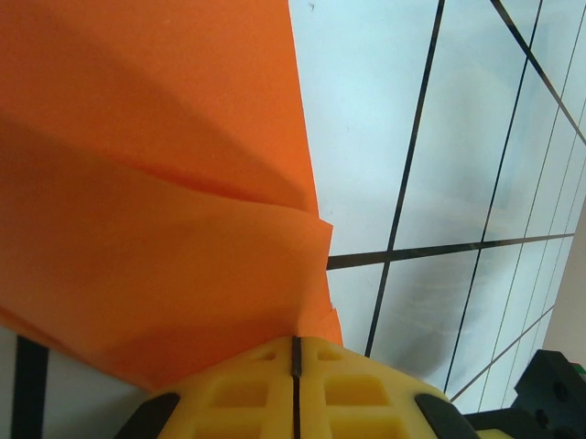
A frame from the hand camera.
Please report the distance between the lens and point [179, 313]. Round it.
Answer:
7 cm.
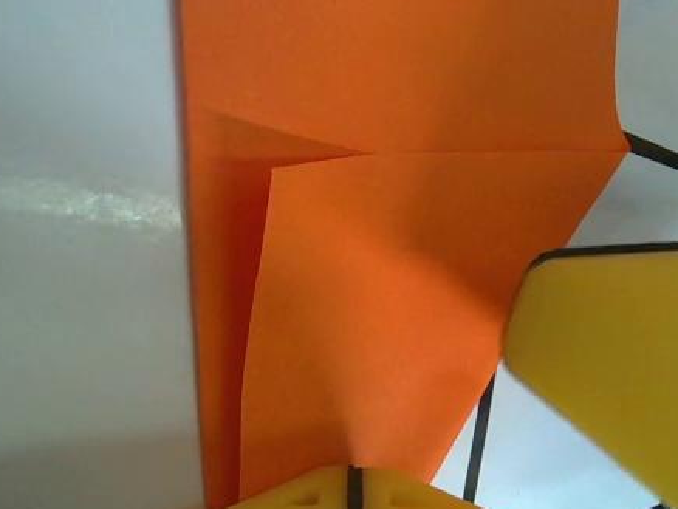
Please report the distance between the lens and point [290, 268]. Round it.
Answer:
8 cm.
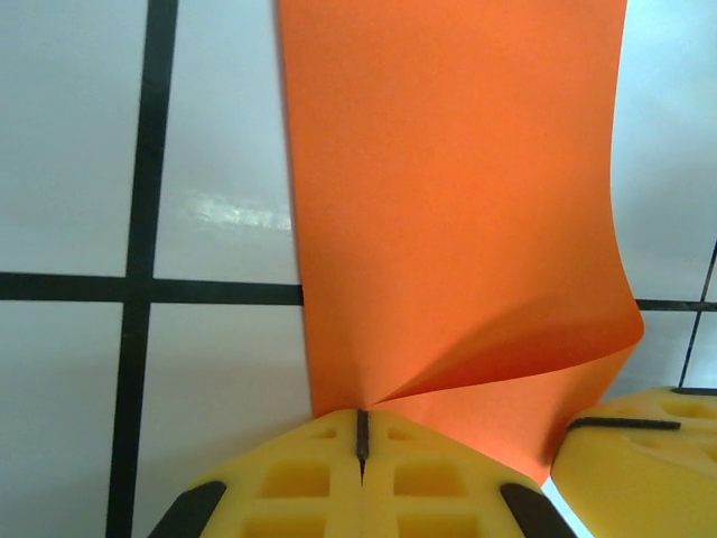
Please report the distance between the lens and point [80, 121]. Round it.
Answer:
6 cm.
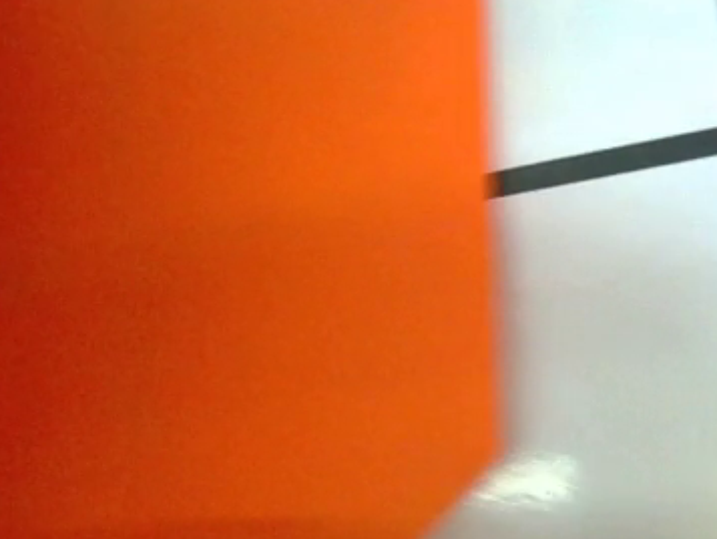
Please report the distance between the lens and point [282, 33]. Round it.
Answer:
14 cm.
